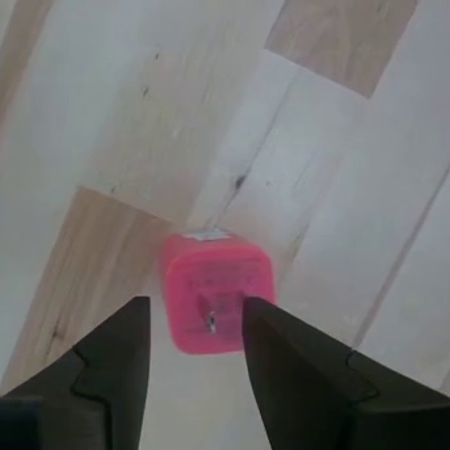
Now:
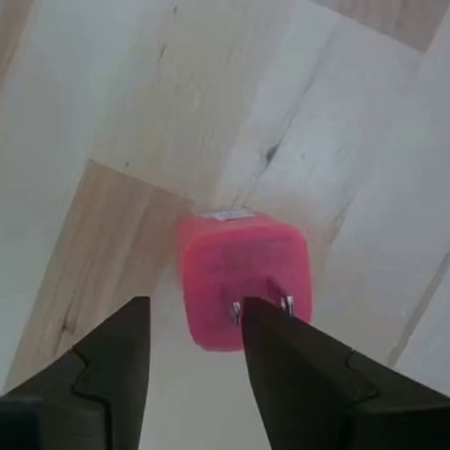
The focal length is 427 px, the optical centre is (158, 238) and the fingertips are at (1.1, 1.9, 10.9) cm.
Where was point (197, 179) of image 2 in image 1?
[175, 202]
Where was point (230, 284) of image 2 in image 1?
[207, 296]
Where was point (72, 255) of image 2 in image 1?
[64, 268]
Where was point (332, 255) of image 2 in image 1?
[294, 268]
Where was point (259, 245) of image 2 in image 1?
[232, 264]
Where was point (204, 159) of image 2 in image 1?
[181, 185]
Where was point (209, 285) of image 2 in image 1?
[189, 297]
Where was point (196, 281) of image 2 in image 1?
[177, 292]
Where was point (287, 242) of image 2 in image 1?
[252, 260]
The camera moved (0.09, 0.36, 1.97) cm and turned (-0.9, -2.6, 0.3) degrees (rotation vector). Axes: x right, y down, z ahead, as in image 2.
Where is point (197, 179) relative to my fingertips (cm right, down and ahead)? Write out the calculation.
In image 1: (175, 202)
Lens distortion: small
With the camera's turn undone = (175, 202) rotated by (0.9, 2.6, -0.3) degrees = (194, 195)
Shift in y = 195 - 179 = 16 px
Pixels from centre = 195 - 238 = -43 px
Depth = (focal length × move down - pixels from centre × move ahead) / shift = (427 × 0.36 - (-43) × 1.97) / 16 = (153.72 - (-84.71)) / 16 = 238.43 / 16 = 14.9 cm
Right of the camera = (x - centre x) × depth / focal length = (197 - 158) × 14.9 / 427 = 1.4 cm
Down from the camera = (y - centre y) × depth / focal length = (179 - 238) × 14.9 / 427 = -2.1 cm
From the fingertips = (right, down, depth) - fingertips = (1.4, -2.1, 14.9) - (1.1, 1.9, 10.9) = (0.3, -4.0, 4.0) cm
Would the fingertips close on that exact spot? no
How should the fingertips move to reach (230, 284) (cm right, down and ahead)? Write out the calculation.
In image 1: (207, 296)
Lens distortion: small
With the camera's turn undone = (207, 296) rotated by (0.9, 2.6, -0.3) degrees = (227, 289)
Shift in y = 289 - 284 = 5 px, too small to triangulate
Depth ≈ 11.0 cm
Right of the camera = (x - centre x) × depth / focal length = (230 - 158) × 11.0 / 427 = 1.9 cm
Down from the camera = (y - centre y) × depth / focal length = (284 - 238) × 11.0 / 427 = 1.2 cm
From the fingertips = (right, down, depth) - fingertips = (1.9, 1.2, 11.0) - (1.1, 1.9, 10.9) = (0.8, -0.7, 0.1) cm
Would the fingertips close on that exact spot? yes
